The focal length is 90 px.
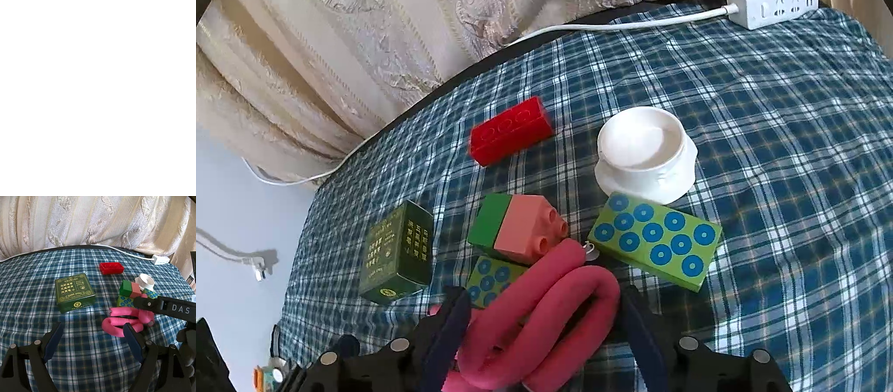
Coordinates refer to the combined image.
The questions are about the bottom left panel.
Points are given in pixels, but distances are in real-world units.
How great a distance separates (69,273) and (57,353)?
195 mm

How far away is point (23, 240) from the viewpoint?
269 mm

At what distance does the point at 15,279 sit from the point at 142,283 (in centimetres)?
37.3

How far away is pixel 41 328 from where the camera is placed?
131mm

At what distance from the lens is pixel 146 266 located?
13.42 inches

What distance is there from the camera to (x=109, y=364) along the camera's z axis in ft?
0.357

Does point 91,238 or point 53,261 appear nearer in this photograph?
point 53,261

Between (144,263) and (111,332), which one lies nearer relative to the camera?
(111,332)

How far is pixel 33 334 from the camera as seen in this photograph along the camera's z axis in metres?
0.121

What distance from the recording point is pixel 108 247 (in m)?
0.390

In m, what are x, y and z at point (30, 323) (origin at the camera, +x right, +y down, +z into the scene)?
(-0.125, 0.054, 0.131)

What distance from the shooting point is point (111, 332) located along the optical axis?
0.437 ft

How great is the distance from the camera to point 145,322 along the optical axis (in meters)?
0.136

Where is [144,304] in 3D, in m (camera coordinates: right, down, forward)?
(0.069, 0.015, 0.124)

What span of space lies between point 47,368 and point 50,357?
7.0 centimetres

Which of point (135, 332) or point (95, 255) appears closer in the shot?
point (135, 332)

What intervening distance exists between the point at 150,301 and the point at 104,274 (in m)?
0.157
